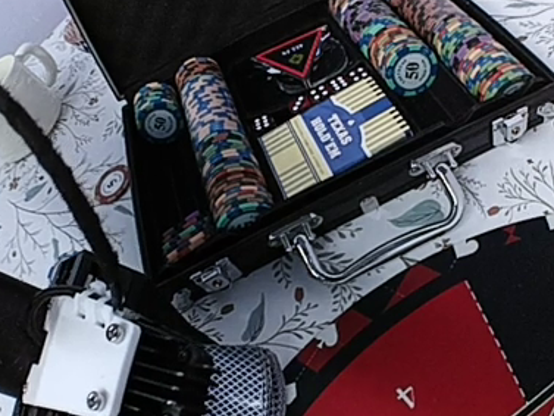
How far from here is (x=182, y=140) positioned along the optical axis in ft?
1.36

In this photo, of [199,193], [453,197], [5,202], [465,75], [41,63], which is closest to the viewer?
[453,197]

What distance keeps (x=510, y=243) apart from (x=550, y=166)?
0.06 m

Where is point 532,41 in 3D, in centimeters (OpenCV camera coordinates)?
(19.5, -13.4, 34.2)

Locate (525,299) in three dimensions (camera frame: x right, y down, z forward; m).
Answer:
(0.134, 0.048, 0.245)

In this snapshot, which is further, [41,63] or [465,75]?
[41,63]

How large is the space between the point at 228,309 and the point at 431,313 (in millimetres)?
128

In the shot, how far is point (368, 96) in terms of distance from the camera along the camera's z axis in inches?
12.96

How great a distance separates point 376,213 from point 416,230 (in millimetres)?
35

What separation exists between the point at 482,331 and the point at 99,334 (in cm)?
19.1

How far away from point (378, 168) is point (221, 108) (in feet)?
0.43

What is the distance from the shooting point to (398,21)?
34.5 cm

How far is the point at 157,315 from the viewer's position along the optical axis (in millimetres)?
243

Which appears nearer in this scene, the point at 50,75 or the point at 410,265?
the point at 410,265

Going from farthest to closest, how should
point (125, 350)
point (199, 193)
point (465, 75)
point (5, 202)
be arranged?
point (5, 202), point (199, 193), point (465, 75), point (125, 350)

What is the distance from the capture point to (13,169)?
1.724 ft

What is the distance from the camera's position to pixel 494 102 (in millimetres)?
278

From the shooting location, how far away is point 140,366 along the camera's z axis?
0.16 m

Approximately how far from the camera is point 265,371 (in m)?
0.25

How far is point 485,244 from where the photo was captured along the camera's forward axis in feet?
0.89

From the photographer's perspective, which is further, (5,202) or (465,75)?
(5,202)

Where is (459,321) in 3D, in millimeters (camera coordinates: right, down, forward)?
(98, 61, 254)

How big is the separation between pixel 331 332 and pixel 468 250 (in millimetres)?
92
